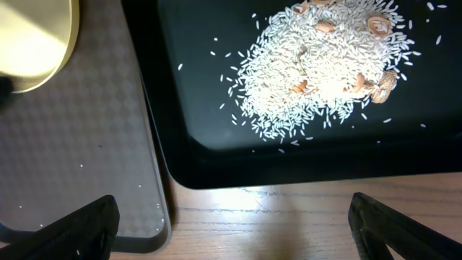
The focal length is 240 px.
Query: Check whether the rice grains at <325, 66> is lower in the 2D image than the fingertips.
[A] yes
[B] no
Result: [B]
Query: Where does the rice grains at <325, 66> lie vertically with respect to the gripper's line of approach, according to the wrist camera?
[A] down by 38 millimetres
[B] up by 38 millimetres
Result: [B]
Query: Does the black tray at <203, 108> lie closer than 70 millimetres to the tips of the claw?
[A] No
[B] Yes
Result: [A]
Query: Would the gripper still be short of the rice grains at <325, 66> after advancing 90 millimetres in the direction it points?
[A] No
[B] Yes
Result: [B]
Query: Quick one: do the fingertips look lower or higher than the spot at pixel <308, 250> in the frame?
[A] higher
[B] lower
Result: [A]
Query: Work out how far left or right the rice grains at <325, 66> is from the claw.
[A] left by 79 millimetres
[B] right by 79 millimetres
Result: [B]
